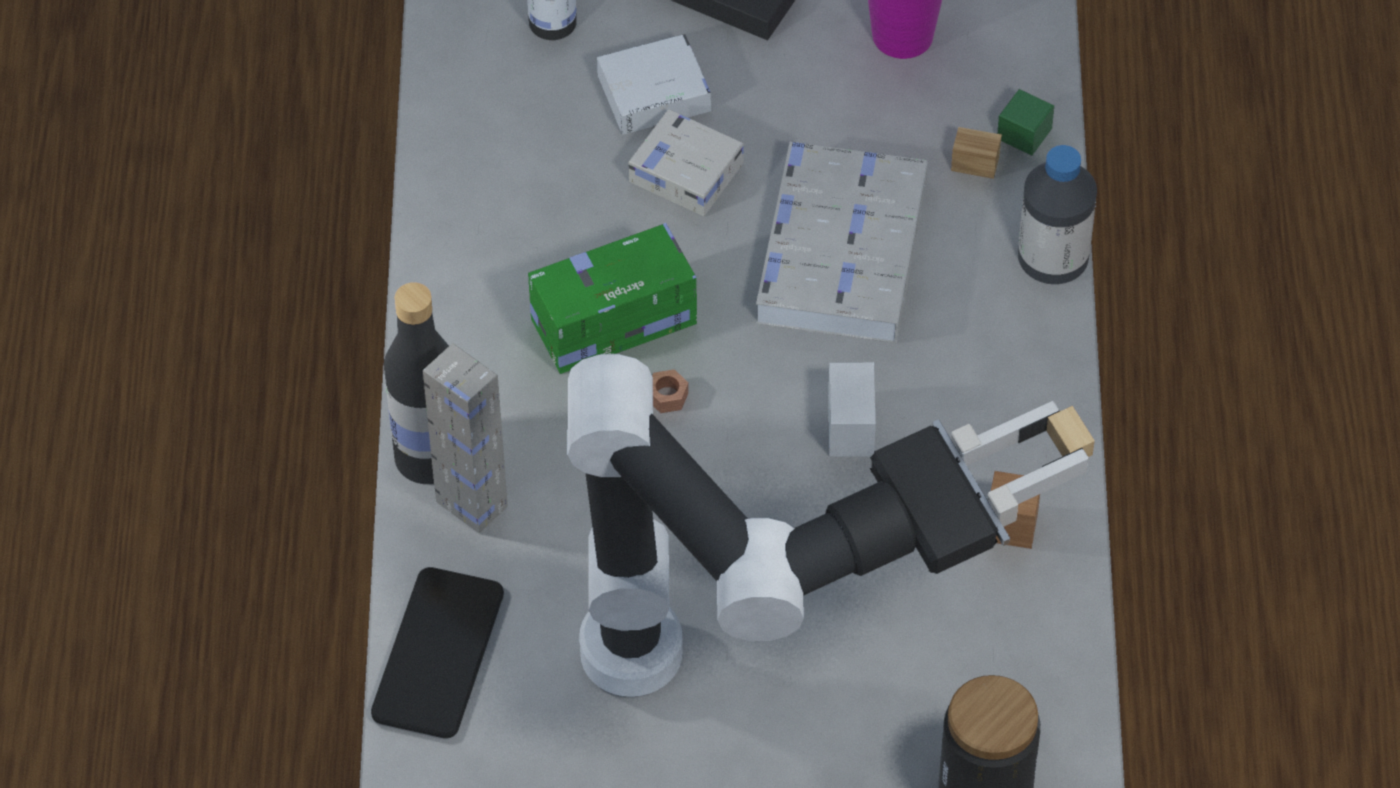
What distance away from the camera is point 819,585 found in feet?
10.552

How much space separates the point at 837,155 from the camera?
3.789 metres

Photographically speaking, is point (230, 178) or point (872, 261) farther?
point (230, 178)

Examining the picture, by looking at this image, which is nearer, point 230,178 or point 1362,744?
point 1362,744

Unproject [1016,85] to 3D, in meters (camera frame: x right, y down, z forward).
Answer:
(0.289, -0.282, 3.873)

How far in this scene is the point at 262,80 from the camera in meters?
4.868

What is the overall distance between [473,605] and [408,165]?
0.478 meters

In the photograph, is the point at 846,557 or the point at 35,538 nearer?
the point at 846,557

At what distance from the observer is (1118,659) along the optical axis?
4.421 metres

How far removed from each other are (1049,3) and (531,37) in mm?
481

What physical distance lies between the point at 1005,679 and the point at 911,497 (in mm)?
214

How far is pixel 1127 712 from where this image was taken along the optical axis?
14.383ft

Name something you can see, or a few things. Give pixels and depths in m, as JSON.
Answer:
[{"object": "box", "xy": [686, 162], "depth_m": 3.785}]

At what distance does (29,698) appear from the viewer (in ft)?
14.432

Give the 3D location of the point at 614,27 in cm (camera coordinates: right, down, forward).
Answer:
(-7.9, -33.9, 391.4)

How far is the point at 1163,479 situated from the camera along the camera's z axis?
4.549 m

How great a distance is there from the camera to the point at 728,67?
3886 mm

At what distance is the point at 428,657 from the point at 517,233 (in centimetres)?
45.1
